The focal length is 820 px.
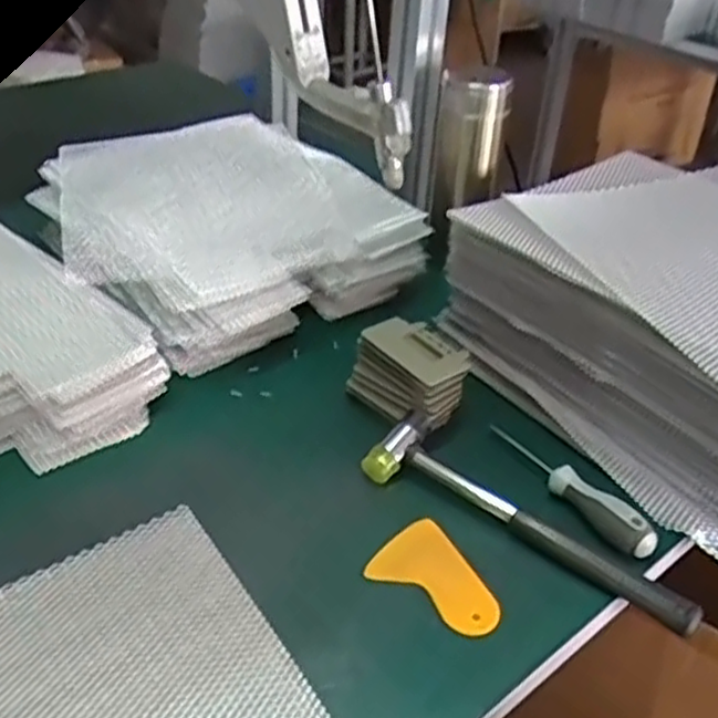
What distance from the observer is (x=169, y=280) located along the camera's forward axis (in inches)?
26.12

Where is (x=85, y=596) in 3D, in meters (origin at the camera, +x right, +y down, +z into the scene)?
(-0.174, 0.151, 0.516)

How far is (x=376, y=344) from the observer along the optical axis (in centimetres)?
64.4

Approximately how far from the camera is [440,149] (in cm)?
83.5

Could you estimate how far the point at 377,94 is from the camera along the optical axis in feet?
1.245

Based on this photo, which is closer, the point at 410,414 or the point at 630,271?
the point at 410,414

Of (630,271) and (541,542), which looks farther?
(630,271)

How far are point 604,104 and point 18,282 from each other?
7.620ft

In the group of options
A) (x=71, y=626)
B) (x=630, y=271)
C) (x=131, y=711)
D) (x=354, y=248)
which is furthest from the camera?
(x=630, y=271)

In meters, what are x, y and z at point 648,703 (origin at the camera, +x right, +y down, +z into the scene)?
(0.231, 0.274, 0.651)

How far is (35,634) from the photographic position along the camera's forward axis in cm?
49.5

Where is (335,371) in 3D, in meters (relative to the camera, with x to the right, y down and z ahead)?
(-0.021, 0.011, 0.724)

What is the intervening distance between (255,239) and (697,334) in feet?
1.414

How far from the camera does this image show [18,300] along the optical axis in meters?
0.653

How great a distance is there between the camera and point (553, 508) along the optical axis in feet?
1.952

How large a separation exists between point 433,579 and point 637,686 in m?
0.238

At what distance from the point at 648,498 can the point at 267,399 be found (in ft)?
1.017

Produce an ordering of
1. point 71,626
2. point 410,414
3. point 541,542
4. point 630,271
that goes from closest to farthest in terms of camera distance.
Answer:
1. point 71,626
2. point 541,542
3. point 410,414
4. point 630,271

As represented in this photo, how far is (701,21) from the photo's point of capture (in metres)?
1.601

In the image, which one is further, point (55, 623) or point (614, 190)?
point (614, 190)

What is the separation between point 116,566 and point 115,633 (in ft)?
0.161

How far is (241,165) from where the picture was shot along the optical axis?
32.22 inches

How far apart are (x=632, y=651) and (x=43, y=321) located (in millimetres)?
527
